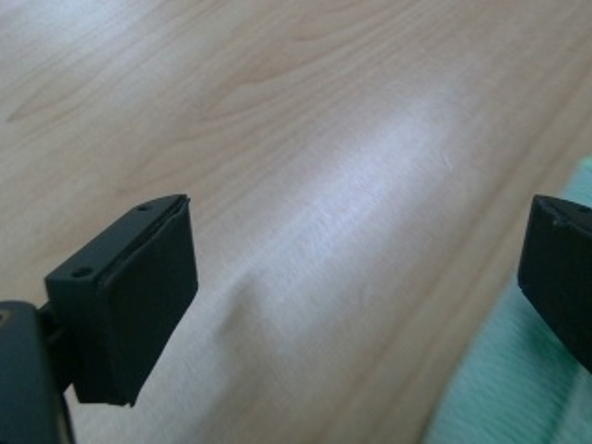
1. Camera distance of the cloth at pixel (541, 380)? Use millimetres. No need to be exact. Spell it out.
Eighty-nine millimetres
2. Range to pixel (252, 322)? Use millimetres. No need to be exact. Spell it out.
One hundred twenty-eight millimetres
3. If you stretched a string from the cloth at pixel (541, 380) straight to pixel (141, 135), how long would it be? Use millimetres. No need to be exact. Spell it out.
One hundred fifty millimetres
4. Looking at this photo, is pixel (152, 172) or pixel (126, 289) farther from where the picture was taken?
Pixel (152, 172)
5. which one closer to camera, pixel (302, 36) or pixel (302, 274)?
Pixel (302, 274)
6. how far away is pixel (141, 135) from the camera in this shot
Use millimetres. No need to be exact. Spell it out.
One hundred fifty-five millimetres
